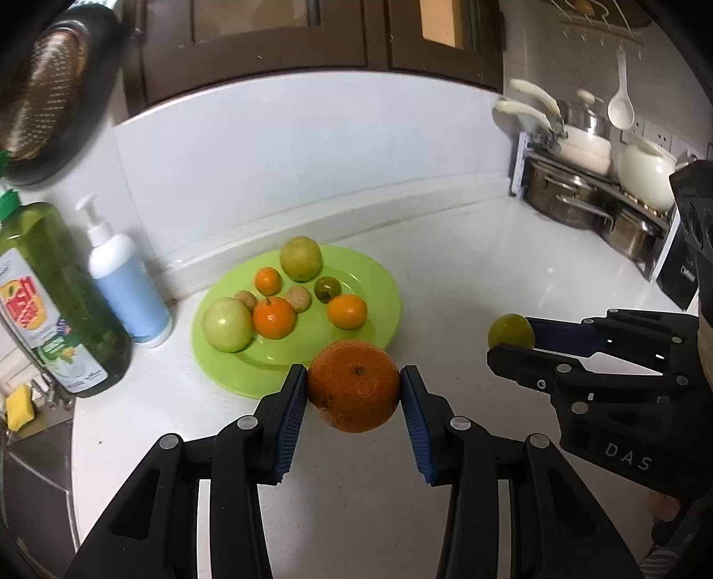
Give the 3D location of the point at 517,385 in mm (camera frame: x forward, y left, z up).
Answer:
(204, -145, -73)

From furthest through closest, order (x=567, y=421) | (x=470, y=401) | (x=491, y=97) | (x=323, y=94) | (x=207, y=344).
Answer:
1. (x=491, y=97)
2. (x=323, y=94)
3. (x=207, y=344)
4. (x=470, y=401)
5. (x=567, y=421)

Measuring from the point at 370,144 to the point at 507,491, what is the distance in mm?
429

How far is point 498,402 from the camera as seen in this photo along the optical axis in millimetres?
195

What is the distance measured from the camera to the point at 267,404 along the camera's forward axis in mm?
93

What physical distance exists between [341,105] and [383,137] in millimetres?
84

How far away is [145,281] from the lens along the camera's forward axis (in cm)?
22.5

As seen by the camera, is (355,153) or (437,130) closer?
(355,153)

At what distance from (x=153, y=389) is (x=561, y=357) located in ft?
1.081

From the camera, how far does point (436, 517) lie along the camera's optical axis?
13.4cm

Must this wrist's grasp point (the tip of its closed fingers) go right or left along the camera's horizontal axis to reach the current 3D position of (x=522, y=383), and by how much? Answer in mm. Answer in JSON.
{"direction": "right", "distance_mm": 82}

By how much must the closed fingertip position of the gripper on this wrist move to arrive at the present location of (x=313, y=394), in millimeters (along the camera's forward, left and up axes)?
(-22, 16, -3)

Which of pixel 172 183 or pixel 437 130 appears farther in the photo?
pixel 437 130

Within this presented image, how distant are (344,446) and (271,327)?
0.400ft

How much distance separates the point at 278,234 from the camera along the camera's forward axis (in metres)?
0.350

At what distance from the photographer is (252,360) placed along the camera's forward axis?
234 mm

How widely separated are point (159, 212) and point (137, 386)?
20.3 centimetres

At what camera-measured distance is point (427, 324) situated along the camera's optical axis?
0.878 feet

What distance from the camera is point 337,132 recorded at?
315 millimetres

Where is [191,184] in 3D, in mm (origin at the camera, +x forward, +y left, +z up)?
(263, 192, 140)

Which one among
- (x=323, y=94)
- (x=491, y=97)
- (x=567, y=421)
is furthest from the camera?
(x=491, y=97)

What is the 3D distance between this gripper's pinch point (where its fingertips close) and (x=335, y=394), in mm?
29

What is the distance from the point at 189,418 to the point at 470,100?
0.619 meters

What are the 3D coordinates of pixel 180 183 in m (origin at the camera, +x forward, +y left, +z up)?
(0.254, 0.204, 0.141)

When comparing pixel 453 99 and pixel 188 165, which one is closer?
pixel 188 165

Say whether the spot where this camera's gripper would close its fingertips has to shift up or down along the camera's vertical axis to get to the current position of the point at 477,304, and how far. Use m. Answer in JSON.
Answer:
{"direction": "up", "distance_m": 0.033}

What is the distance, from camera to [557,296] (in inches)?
11.20
